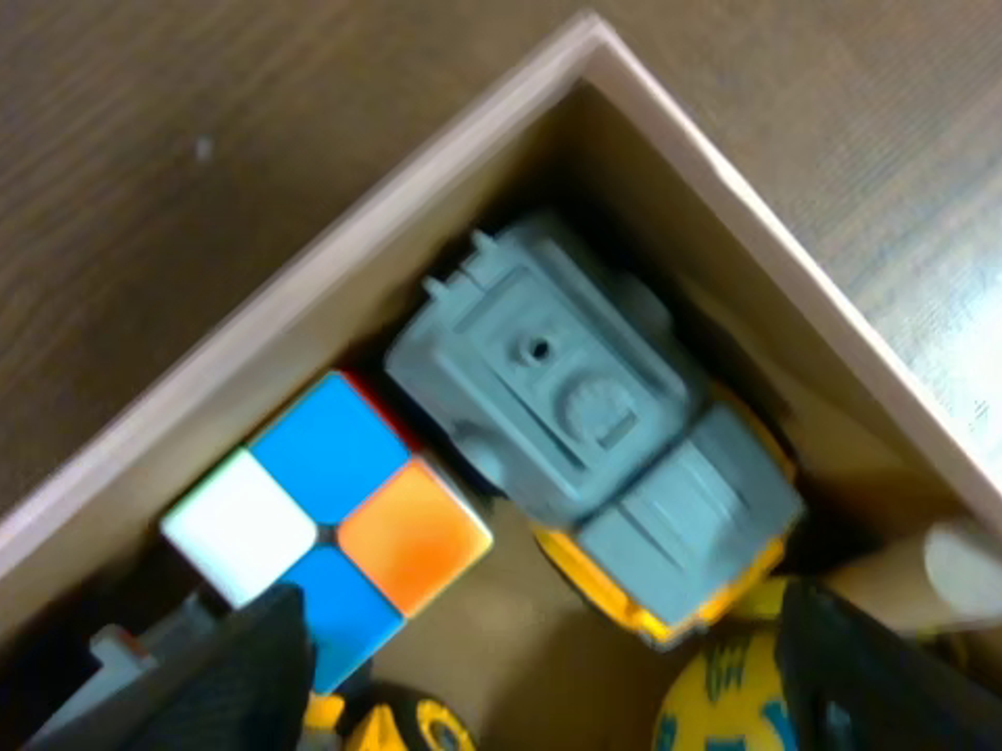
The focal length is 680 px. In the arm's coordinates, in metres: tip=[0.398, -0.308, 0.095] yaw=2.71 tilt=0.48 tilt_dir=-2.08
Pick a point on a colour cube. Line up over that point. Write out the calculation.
Colour cube: pixel (332, 520)
Going straight down, the gripper lands at: (537, 545)
Error right in the picture ≈ -0.043 m
Error up in the picture ≈ 0.005 m
Picture right, in the arm's axes = (cos(yaw), sin(yaw)) = (cos(2.71), sin(2.71)) = (-0.908, 0.418)
Picture up, in the arm's axes = (-sin(yaw), cos(yaw)) = (-0.418, -0.908)
Move = error right × picture right + error up × picture up = -0.043 × (-0.908, 0.418) + 0.005 × (-0.418, -0.908) = (0.037, -0.023) m
New position = tip + move = (0.398, -0.308) + (0.037, -0.023) = (0.435, -0.331) m
Distance to move = √(0.037² + (-0.023)²) = 0.044 m
Already lined up (within 0.02 m)? 0.044 ≥ 0.02, so no
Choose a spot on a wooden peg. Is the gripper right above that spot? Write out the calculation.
Wooden peg: pixel (936, 580)
Going straight down, the gripper lands at: (537, 545)
Error right in the picture ≈ 0.062 m
Error up in the picture ≈ 0.002 m
Picture right, in the arm's axes = (cos(yaw), sin(yaw)) = (cos(2.71), sin(2.71)) = (-0.908, 0.418)
Picture up, in the arm's axes = (-sin(yaw), cos(yaw)) = (-0.418, -0.908)
Move = error right × picture right + error up × picture up = 0.062 × (-0.908, 0.418) + 0.002 × (-0.418, -0.908) = (-0.057, 0.024) m
New position = tip + move = (0.398, -0.308) + (-0.057, 0.024) = (0.341, -0.284) m
Distance to move = √((-0.057)² + 0.024²) = 0.062 m
Lined up (within 0.02 m)? 0.062 ≥ 0.02, so no
